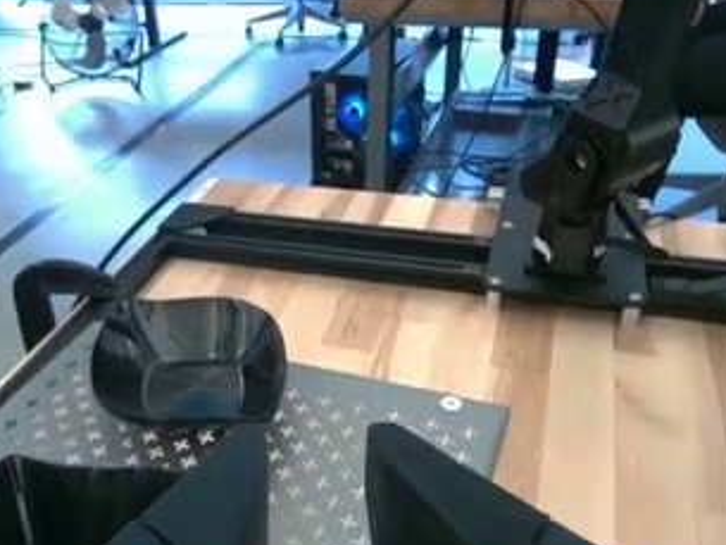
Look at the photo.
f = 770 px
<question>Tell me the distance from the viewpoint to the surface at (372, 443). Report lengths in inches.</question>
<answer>4.0 in</answer>
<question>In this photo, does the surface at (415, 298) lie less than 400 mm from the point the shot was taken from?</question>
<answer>no</answer>
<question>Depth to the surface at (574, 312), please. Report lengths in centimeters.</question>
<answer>65.6 cm</answer>
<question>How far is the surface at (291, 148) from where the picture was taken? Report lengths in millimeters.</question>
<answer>3120 mm</answer>
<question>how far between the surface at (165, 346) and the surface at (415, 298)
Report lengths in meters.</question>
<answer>0.355 m</answer>
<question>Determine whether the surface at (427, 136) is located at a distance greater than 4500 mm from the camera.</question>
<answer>no</answer>
